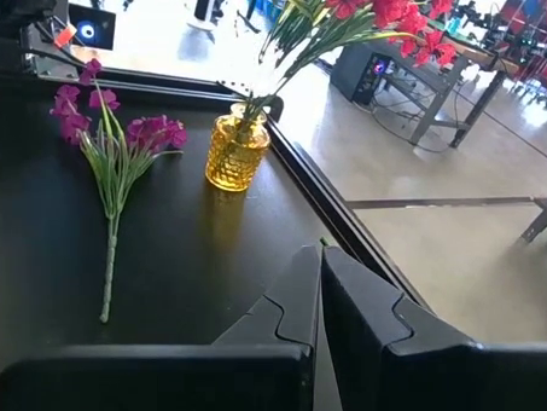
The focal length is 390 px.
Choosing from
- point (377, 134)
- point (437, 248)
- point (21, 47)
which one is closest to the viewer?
point (21, 47)

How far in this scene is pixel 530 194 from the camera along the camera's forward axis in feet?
10.597

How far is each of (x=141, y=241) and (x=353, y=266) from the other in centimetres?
34.7

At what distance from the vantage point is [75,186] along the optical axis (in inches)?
16.86

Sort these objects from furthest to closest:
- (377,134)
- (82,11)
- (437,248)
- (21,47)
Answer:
(377,134), (437,248), (82,11), (21,47)

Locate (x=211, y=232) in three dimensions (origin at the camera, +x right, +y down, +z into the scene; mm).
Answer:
(-68, 30, 443)

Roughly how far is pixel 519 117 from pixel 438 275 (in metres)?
4.063

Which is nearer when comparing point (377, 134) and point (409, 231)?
point (409, 231)

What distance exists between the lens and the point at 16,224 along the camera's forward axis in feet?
1.203

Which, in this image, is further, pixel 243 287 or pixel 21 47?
pixel 21 47

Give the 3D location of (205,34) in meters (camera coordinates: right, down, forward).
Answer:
(-0.625, -1.589, 3.641)

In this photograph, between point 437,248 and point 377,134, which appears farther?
point 377,134

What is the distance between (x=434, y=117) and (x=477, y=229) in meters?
1.094

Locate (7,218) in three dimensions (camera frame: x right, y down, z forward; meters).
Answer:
(-0.246, 0.012, 0.370)

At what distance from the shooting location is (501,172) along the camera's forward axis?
3.402m

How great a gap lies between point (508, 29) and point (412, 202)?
1692 millimetres

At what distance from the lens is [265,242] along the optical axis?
461 mm

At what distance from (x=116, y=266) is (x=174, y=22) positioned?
3.737 metres

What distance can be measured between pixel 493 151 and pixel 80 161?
13.366 feet

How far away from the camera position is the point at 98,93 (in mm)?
462

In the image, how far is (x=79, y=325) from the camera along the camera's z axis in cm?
31.3

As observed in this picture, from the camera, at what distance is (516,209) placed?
288.9 centimetres

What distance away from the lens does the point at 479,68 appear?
3031mm
